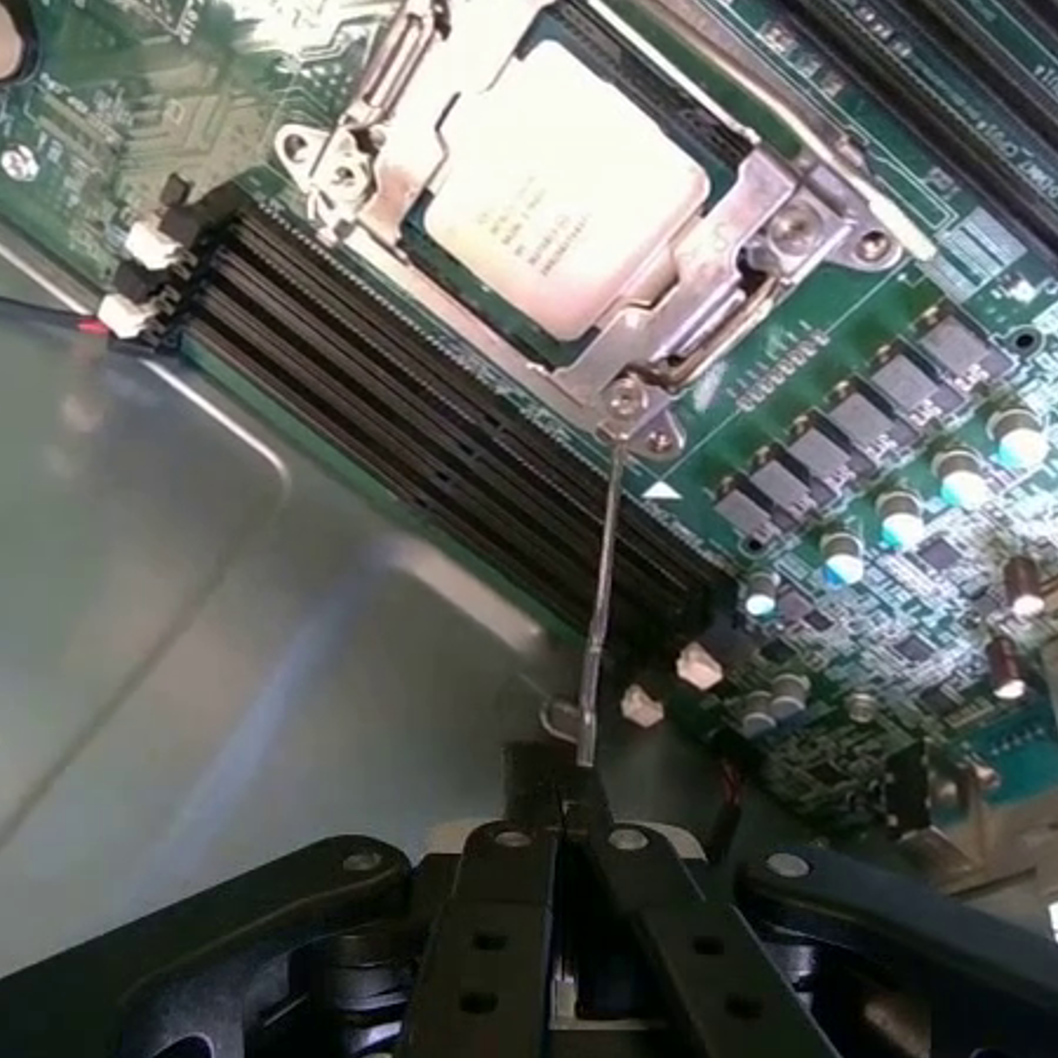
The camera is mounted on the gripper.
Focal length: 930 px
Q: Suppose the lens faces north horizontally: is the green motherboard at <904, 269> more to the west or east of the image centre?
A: east
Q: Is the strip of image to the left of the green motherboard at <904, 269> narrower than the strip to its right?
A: no
